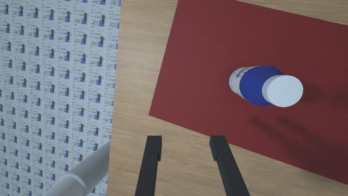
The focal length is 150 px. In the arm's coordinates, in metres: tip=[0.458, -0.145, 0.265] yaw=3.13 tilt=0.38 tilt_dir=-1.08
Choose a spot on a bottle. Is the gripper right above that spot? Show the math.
Bottle: pixel (271, 89)
Going straight down, the gripper lands at: (196, 98)
Offset right in the picture ≈ 0.077 m
Offset up in the picture ≈ 0.040 m
Picture right, in the arm's axes = (cos(yaw), sin(yaw)) = (cos(3.13), sin(3.13)) = (-1.000, 0.012)
Picture up, in the arm's axes = (-sin(yaw), cos(yaw)) = (-0.012, -1.000)
Move = offset right × picture right + offset up × picture up = 0.077 × (-1.000, 0.012) + 0.040 × (-0.012, -1.000) = (-0.077, -0.039) m
Goal = tip + move = (0.458, -0.145) + (-0.077, -0.039) = (0.381, -0.184) m
Length of the move = √((-0.077)² + (-0.039)²) = 0.086 m
Lined up (within 0.02 m)? 0.086 ≥ 0.02, so no
